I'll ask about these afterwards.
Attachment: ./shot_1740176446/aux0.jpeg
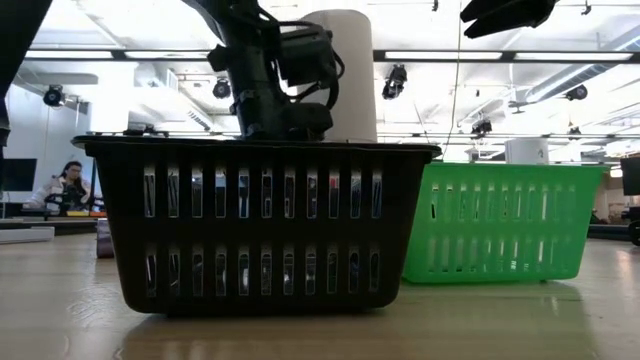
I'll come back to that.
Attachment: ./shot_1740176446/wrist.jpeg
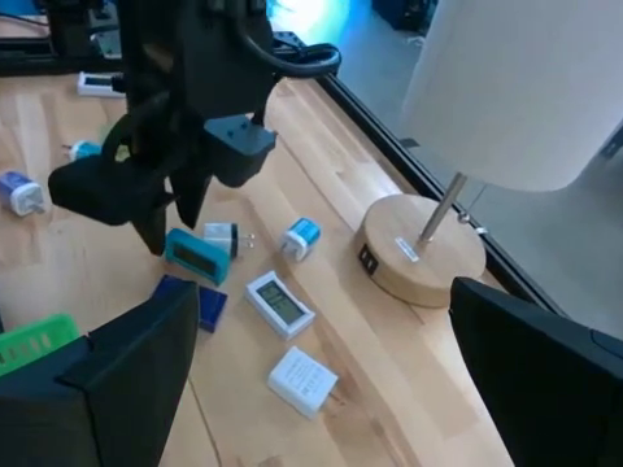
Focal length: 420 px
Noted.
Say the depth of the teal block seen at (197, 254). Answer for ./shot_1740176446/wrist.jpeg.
approx. 38.8 centimeters

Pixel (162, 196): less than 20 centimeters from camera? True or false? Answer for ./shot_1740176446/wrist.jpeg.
false

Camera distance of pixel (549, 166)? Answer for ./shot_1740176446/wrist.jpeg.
approx. 30.8 centimeters

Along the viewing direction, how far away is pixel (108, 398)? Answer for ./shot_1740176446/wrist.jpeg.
approx. 6.2 centimeters

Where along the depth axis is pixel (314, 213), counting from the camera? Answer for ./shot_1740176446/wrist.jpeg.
approx. 50.4 centimeters

